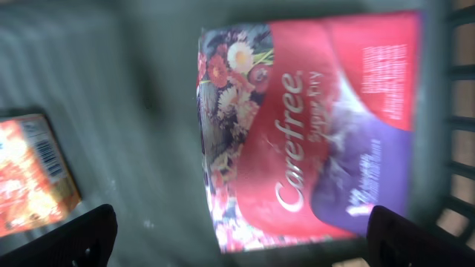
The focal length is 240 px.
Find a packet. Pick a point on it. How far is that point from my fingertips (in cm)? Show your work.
Where the fingertips would meet: at (236, 219), depth ~ 9.5 cm
Packet: at (306, 90), depth ~ 11.8 cm
Forward = object depth - fingertip depth = 11.8 - 9.5 = 2.3 cm
Right of the fingertips ~ 3.4 cm
Down from the fingertips ~ -5.5 cm
Total distance = sqrt(forward**2 + right**2 + down**2) = sqrt(2.3**2 + 3.4**2 + (-5.5)**2) = 6.9 cm
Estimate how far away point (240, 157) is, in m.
0.125
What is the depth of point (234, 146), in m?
0.124
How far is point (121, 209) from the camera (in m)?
0.194
